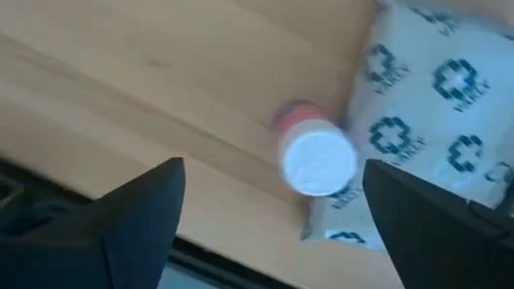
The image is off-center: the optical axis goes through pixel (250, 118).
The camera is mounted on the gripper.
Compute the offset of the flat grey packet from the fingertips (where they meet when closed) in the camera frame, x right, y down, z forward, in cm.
9.5, -2.4, 5.9
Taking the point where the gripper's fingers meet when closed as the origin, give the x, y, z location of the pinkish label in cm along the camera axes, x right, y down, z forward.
2.1, 0.1, 4.1
